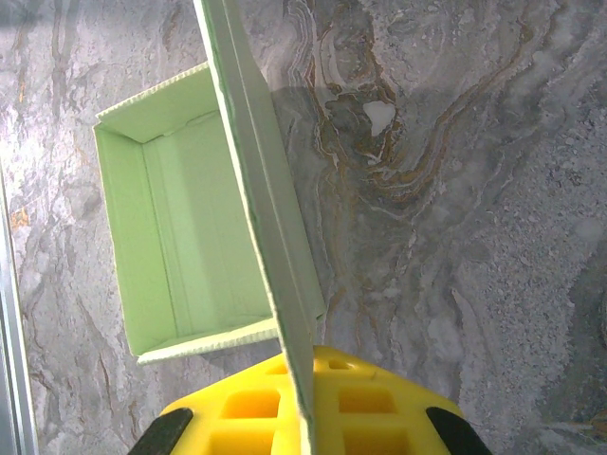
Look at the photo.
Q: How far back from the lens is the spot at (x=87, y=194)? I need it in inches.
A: 10.7in
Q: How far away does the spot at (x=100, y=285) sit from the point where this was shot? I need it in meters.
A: 0.260m
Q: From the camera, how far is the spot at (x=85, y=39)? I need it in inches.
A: 11.3in
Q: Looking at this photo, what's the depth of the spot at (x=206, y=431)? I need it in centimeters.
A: 5.8cm
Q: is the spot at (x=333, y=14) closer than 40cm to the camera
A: yes
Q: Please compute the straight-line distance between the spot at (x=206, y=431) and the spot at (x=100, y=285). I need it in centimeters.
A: 24.1cm
